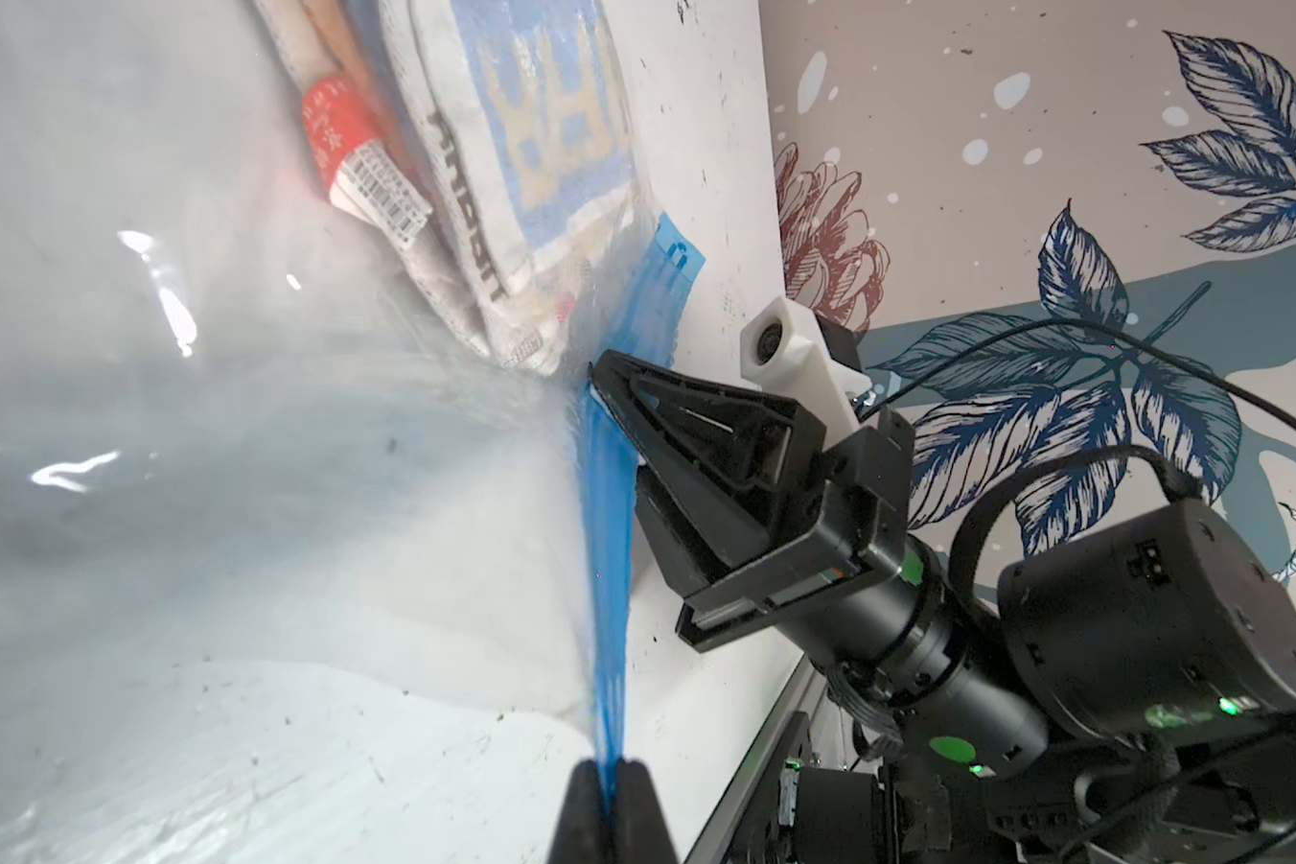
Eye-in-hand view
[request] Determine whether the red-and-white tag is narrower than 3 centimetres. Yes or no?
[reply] yes
